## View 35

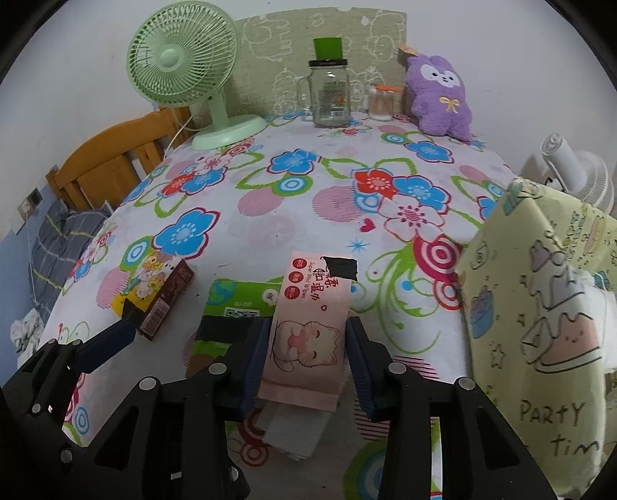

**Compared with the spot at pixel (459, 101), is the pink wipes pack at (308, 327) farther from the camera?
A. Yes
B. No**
B

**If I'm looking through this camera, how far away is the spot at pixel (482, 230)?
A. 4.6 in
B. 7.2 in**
A

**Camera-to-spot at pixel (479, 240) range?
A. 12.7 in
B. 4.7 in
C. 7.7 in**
B

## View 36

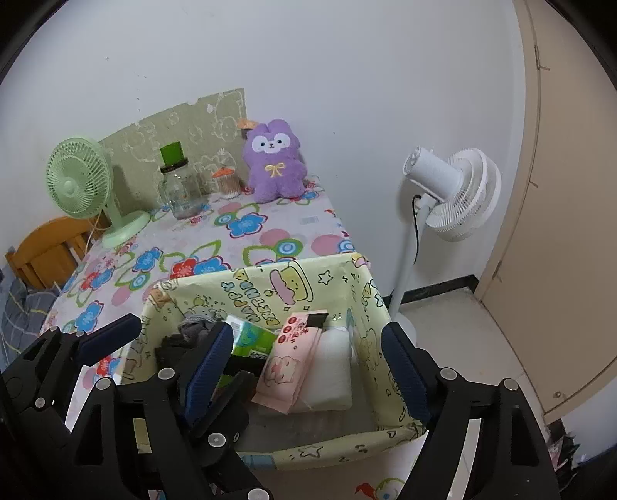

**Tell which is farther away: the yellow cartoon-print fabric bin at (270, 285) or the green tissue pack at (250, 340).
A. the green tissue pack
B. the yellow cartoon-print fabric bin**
B

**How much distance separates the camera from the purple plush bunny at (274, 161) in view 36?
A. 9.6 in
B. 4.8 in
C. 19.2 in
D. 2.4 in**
C

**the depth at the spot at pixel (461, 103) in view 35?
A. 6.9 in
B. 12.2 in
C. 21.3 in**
B

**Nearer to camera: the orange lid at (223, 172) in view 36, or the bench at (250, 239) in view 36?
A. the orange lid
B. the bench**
B

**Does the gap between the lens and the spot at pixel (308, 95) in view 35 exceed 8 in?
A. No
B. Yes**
B

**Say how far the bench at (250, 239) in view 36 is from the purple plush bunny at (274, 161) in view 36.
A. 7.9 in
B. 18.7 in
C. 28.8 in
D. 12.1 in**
A

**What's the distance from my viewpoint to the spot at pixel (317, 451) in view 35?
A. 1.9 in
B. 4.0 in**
B

